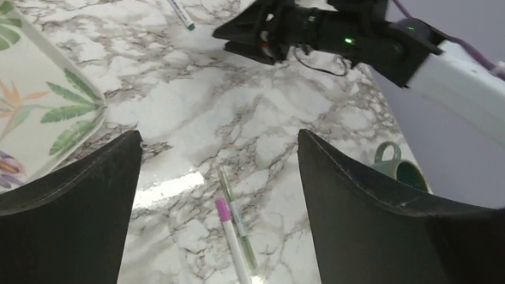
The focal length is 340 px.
how much distance between gripper fingers and the pink-magenta cap at pixel x=222, y=207
=> 343 millimeters
Should the TCP slide left or right to align with the white-barrelled pen at pixel x=244, y=280?
=> right
Where does the leaf-patterned tray at pixel x=27, y=106 sit laterally compared with the fingertips?
=> left 234 millimeters
Determine the axial distance between the fingertips and the white-barrelled pen at pixel x=244, y=280.
=> 15 millimeters
How far ahead of your fingertips is the leaf-patterned tray at pixel x=27, y=106, counting only the way the gripper faces?
=> 160 millimeters
